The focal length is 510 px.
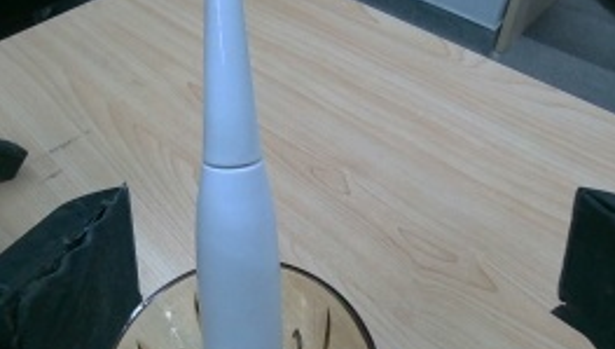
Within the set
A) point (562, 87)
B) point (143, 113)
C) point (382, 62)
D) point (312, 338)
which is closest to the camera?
point (312, 338)

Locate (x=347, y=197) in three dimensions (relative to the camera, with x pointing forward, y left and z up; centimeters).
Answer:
(30.6, -2.4, -1.4)

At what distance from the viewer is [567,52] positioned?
1393 mm

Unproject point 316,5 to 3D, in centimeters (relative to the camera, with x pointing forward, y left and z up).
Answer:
(45.4, -0.8, 15.0)

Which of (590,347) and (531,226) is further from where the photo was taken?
(531,226)

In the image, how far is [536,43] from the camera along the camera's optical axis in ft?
4.65

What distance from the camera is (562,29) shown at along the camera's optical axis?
146.6 centimetres

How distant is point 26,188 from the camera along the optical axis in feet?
1.01

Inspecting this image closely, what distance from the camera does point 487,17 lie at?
4.450ft

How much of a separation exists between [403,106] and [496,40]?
1.14 meters

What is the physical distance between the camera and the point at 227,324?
14.0cm

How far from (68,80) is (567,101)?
0.37 meters

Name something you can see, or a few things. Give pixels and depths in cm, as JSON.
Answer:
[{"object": "white electric toothbrush", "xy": [235, 214], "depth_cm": 13.1}]

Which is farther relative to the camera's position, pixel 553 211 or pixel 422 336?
pixel 553 211

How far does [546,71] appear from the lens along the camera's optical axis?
52.57 inches

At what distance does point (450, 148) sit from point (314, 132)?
91 millimetres

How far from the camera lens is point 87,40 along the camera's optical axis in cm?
41.1

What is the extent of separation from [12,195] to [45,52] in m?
0.15
